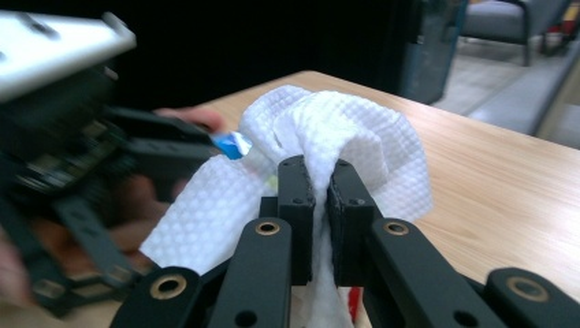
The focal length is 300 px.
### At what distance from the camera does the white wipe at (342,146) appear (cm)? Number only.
9.8

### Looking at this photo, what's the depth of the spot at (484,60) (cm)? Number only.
279.1

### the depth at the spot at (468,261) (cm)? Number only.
25.7

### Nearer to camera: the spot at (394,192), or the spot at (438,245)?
spot at (394,192)

